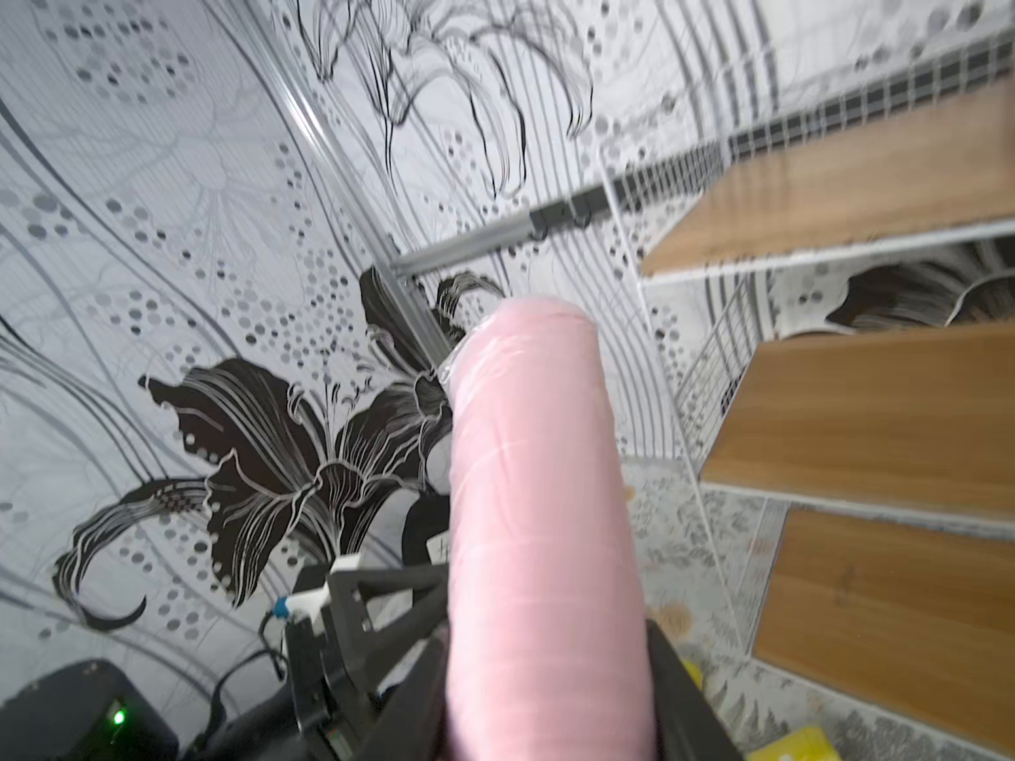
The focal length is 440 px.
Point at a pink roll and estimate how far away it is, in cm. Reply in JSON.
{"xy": [550, 685], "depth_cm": 7.2}
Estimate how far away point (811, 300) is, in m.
0.52
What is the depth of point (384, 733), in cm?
6.5
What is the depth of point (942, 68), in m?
0.34
